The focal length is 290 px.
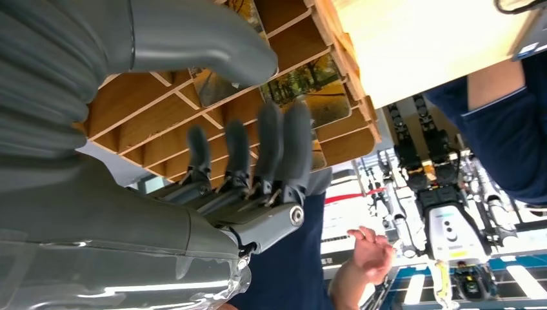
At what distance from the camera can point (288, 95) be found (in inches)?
7.08

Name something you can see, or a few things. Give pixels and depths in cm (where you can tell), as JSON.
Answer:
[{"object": "slotted card", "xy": [306, 91], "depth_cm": 17.7}, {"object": "rack", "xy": [129, 123]}]

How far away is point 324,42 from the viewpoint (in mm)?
156

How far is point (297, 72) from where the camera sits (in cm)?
17.2

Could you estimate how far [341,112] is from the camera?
0.592 feet
